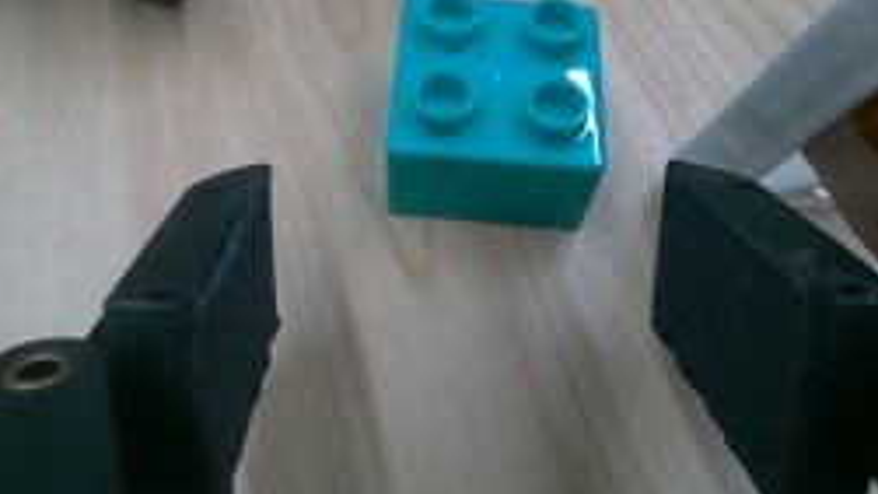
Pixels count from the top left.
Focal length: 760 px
Locate the teal brick with one point. It may not be in the frame, in which case answer "not visible".
=> <498, 106>
